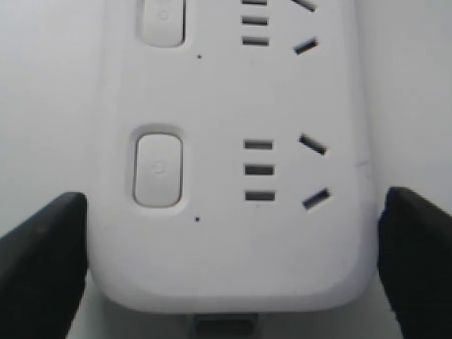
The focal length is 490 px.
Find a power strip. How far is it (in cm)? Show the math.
Location: (233, 206)
Edges: (99, 104), (362, 104)
Span in pixels = 362 - 99 = 263 px
Physical span ≈ 6.9 cm
Depth = focal length * physical span / span in pixels = 490 * 6.9 / 263 = 12.9 cm
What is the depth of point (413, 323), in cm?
7.2
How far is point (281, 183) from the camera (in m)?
0.12
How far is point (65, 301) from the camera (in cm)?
7.0
